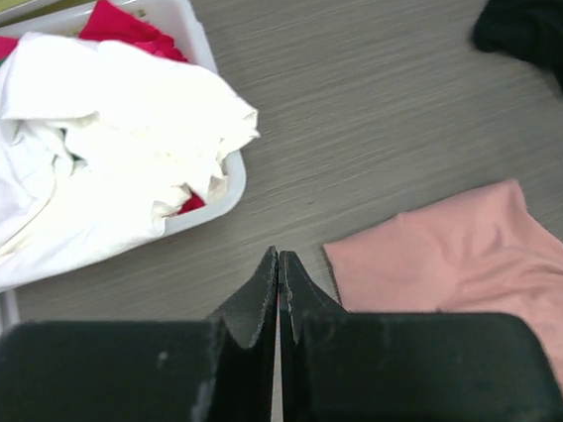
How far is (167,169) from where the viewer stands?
0.37 m

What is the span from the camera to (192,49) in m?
0.38

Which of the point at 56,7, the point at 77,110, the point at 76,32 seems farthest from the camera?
the point at 56,7

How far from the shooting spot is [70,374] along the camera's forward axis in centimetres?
3.2

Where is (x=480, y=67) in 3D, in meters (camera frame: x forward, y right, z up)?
(0.486, 0.254, 0.183)

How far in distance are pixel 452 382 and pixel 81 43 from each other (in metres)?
0.40

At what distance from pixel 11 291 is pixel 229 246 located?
0.24m

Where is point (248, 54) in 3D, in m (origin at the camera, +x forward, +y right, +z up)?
(0.501, -0.043, 0.202)

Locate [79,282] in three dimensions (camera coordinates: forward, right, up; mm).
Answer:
(430, -222, -79)

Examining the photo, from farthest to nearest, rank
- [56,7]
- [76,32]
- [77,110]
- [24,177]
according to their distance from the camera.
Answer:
[56,7], [76,32], [24,177], [77,110]

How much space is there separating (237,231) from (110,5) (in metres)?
0.27

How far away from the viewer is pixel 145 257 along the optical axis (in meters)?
0.43

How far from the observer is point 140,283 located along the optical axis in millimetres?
428

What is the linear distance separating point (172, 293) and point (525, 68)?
1.679ft

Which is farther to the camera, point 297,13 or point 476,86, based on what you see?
point 297,13

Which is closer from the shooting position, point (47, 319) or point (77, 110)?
point (77, 110)

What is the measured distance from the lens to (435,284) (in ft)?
1.32

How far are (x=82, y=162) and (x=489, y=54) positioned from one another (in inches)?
19.48

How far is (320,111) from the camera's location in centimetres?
47.6

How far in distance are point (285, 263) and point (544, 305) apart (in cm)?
37.1

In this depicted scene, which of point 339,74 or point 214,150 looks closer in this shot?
point 214,150

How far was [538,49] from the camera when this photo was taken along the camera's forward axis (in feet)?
1.53

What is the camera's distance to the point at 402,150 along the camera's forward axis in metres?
0.46
